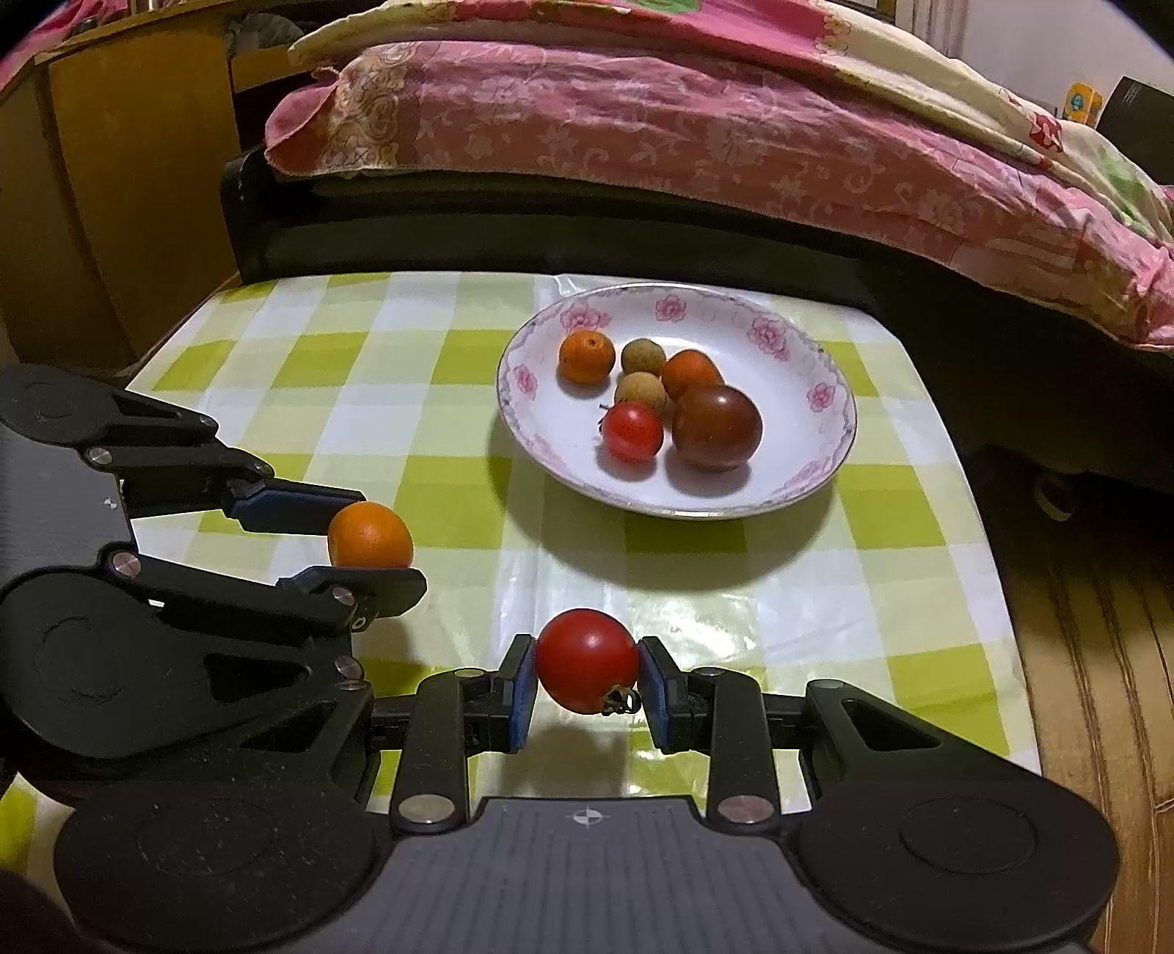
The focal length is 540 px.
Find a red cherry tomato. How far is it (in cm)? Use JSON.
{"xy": [588, 654], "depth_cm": 12.8}
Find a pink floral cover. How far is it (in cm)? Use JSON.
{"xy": [808, 150], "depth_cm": 28.2}
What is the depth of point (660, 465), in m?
0.255
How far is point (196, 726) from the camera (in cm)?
6.6
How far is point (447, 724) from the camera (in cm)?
7.9
